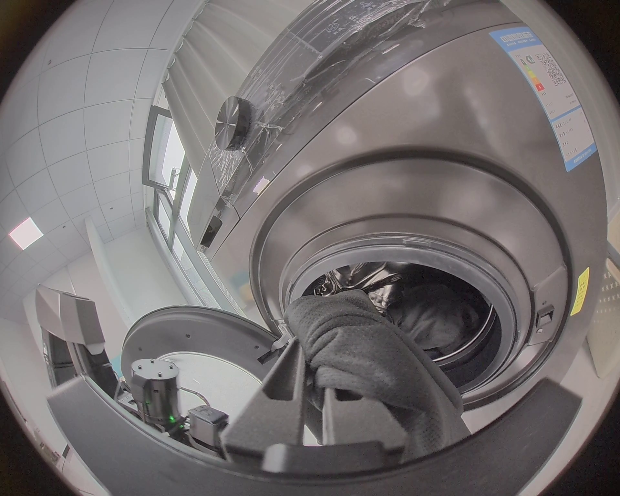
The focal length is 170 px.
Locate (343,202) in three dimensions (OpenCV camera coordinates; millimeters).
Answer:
(30, -40, 143)

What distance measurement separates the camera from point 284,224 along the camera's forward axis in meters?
0.186

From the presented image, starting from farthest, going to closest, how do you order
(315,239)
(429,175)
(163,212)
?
1. (163,212)
2. (315,239)
3. (429,175)

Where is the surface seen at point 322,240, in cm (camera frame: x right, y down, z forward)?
(1.3, -0.7, 17.5)

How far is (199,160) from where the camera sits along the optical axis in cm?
101.9

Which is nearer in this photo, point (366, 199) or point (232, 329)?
point (366, 199)

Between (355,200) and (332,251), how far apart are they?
0.055m

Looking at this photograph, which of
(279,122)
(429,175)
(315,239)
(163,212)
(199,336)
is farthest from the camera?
(163,212)

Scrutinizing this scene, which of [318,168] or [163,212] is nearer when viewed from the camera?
[318,168]

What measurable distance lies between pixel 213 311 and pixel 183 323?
0.061 m

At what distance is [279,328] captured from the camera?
312 millimetres

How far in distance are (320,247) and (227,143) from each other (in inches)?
5.81

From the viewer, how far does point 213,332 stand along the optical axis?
0.252 metres

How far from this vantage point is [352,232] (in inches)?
6.02

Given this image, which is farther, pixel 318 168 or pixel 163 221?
pixel 163 221

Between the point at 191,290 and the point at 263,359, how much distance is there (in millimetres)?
3582

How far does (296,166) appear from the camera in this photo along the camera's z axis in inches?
5.52

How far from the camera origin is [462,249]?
10.4 centimetres

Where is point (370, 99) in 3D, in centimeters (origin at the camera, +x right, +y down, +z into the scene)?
(4.2, -10.3, 8.8)

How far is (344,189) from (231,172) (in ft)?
0.436

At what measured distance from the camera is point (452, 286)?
30.7cm

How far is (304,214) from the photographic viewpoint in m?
0.169

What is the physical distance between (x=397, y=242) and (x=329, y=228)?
64 millimetres
